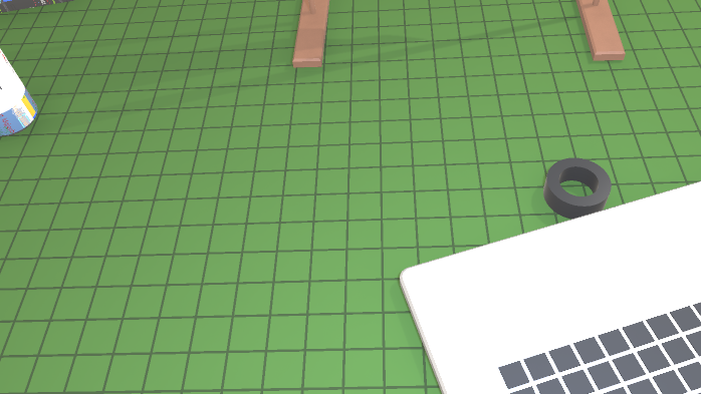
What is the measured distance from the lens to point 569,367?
440 mm

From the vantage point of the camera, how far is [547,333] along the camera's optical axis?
17.99 inches

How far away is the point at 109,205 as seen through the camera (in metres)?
0.576

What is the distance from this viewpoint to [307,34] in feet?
2.243

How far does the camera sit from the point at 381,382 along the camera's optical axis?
1.501 feet

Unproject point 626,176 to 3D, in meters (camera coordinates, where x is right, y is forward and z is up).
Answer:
(0.240, 0.550, 0.018)

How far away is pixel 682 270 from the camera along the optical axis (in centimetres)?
47.8

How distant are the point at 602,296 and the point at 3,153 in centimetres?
55.8

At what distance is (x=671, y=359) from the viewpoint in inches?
17.24

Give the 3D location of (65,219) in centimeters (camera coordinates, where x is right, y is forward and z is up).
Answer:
(-25.2, 57.0, -1.9)

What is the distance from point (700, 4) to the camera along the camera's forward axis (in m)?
0.683

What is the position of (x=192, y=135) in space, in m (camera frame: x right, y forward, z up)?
(-0.154, 0.621, 0.060)

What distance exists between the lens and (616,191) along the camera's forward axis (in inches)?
21.31

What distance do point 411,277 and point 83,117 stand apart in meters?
0.380
